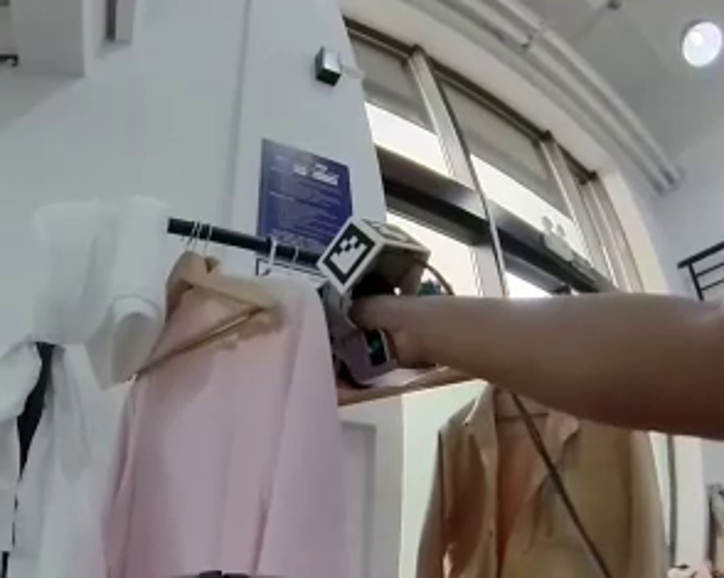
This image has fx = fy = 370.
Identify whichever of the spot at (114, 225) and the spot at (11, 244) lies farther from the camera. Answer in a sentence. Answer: The spot at (11, 244) is the more distant one.
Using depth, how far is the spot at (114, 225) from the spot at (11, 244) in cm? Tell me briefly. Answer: Around 54 cm.
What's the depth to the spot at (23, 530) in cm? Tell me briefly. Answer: 21 cm.
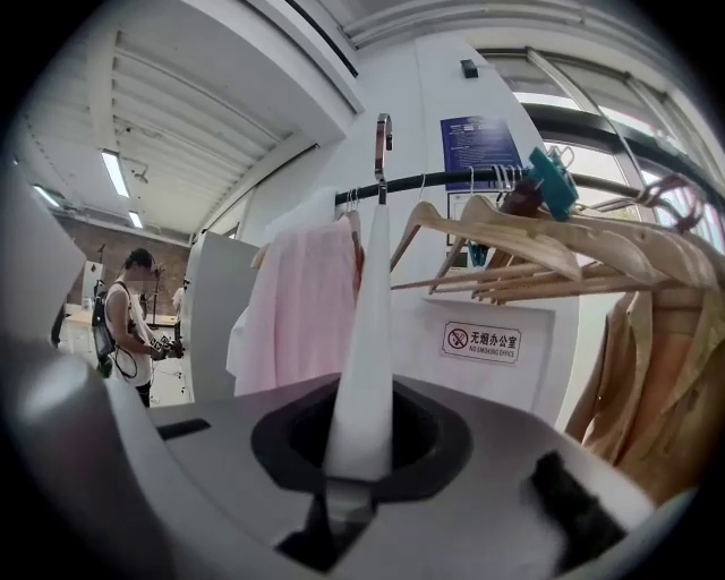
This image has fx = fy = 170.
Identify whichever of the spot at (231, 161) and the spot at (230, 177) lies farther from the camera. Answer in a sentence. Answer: The spot at (230, 177) is the more distant one.
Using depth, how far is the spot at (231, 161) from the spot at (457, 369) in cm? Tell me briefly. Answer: Around 279 cm.
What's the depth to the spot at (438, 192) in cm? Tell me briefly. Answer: 57 cm.
